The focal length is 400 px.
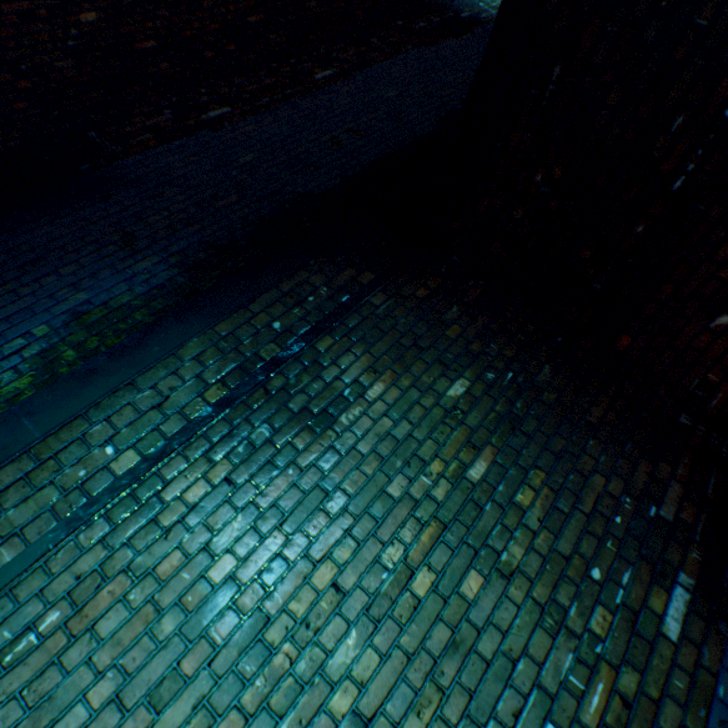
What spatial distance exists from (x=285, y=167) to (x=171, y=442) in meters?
2.70

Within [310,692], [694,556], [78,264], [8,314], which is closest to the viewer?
[310,692]

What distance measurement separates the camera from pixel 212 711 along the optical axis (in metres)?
1.54

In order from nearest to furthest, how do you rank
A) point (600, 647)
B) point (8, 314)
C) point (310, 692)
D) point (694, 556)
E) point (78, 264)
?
1. point (310, 692)
2. point (600, 647)
3. point (694, 556)
4. point (8, 314)
5. point (78, 264)

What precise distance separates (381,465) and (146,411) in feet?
4.38

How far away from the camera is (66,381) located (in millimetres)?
2261

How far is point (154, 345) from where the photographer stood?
2451 mm

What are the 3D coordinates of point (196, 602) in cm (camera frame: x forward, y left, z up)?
(174, 74, -105)

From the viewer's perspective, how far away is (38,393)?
2.20m

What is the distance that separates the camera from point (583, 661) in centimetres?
174

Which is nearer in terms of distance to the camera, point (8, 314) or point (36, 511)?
point (36, 511)

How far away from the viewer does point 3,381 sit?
7.38 ft

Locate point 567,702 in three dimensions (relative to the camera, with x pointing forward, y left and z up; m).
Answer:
(1.65, -0.87, -1.45)

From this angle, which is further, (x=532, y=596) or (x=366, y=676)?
(x=532, y=596)

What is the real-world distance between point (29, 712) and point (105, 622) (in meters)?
0.34

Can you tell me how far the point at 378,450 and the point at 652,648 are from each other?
61.6 inches

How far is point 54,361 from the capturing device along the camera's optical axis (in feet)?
7.71

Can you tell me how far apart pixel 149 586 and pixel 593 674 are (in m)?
2.01

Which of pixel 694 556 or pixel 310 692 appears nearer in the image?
pixel 310 692

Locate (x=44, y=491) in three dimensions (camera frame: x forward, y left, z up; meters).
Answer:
(1.94, 1.55, -0.62)

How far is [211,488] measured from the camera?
202cm

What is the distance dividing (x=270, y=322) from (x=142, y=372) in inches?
31.8

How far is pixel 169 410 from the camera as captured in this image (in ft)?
7.36
